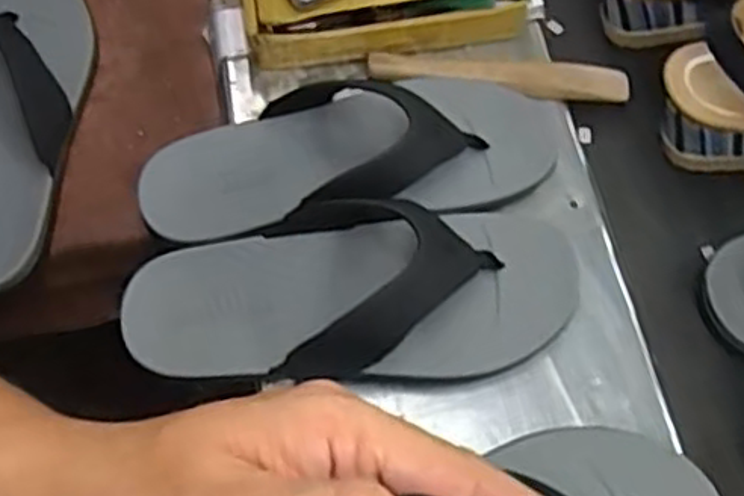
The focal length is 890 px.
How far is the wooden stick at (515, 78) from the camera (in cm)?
64.3
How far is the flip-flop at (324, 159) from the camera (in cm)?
58.3
